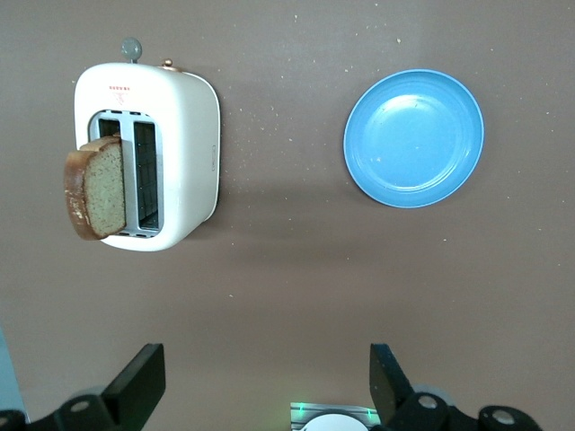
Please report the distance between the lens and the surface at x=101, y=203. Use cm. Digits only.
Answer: 37.2
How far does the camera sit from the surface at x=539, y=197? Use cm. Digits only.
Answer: 53.7
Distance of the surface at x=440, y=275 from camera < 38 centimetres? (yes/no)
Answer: No.
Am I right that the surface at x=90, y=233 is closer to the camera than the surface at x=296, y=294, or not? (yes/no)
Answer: Yes.
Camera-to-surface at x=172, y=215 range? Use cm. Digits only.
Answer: 41.6
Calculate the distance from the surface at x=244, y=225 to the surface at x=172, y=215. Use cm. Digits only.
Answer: 18.2
